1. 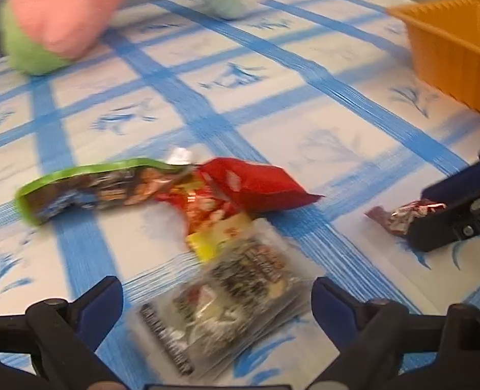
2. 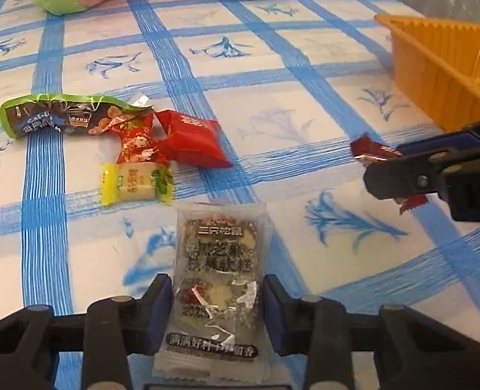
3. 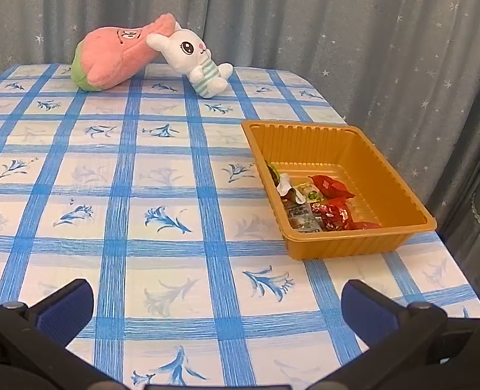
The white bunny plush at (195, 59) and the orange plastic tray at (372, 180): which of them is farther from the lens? The white bunny plush.
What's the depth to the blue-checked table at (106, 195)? 19.5 inches.
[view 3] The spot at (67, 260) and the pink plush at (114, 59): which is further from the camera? The pink plush at (114, 59).
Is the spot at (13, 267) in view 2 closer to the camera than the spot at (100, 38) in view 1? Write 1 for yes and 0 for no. 1
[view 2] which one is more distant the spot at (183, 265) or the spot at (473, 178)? The spot at (183, 265).
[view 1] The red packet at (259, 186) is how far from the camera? 7.5 inches.
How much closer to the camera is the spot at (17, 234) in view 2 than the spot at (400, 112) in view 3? 42.2 inches.
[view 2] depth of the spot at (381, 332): 3.4 inches.
